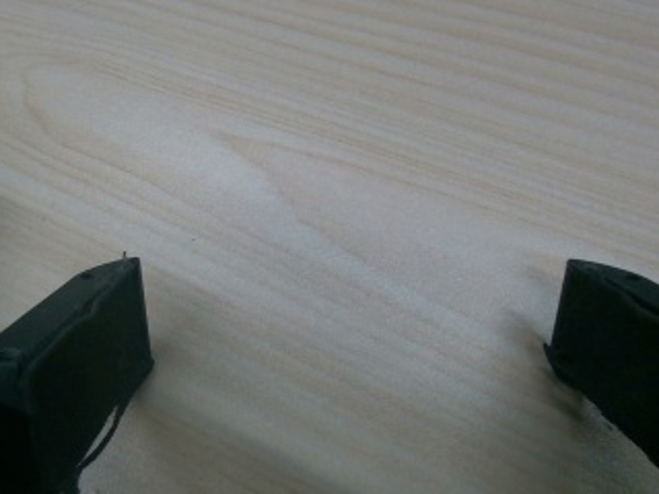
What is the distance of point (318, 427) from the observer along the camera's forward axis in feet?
0.30

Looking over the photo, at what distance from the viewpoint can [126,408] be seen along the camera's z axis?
9.2 centimetres

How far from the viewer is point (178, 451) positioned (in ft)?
0.29

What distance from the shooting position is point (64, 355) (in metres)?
0.06

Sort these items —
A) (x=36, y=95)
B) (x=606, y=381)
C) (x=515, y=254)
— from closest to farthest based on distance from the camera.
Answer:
(x=606, y=381) < (x=515, y=254) < (x=36, y=95)

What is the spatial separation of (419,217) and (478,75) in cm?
5.6

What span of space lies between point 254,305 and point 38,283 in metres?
0.05

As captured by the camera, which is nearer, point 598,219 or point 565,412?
point 565,412

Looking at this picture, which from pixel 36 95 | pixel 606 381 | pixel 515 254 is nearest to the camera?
pixel 606 381

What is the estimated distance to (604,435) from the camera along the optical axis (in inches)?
3.62

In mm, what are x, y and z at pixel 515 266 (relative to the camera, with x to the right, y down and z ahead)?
(44, 5, 109)

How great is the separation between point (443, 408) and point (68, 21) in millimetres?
166

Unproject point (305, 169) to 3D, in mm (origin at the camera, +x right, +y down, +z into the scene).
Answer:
(-7, -21, 121)

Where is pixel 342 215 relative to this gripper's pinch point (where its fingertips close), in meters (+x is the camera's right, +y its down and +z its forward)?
(0.000, -0.017, 0.002)

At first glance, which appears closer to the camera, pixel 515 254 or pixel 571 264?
pixel 571 264

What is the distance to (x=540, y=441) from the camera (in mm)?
91

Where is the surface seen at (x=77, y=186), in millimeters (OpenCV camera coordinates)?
(-68, -16, 116)

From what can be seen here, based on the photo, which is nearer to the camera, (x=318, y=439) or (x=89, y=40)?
(x=318, y=439)

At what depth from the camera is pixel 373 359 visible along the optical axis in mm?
98

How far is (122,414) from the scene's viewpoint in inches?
3.56

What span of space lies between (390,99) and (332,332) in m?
0.07

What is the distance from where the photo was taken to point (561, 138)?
0.13 meters

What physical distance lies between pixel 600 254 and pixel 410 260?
1.81 inches

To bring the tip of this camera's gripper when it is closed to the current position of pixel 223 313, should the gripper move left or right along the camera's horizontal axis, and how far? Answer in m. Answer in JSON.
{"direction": "left", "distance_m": 0.028}

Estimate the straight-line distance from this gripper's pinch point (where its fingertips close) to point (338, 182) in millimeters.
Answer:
27

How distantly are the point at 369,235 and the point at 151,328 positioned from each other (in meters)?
0.06

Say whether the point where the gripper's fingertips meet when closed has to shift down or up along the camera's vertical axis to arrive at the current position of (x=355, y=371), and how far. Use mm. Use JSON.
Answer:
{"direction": "down", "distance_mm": 18}
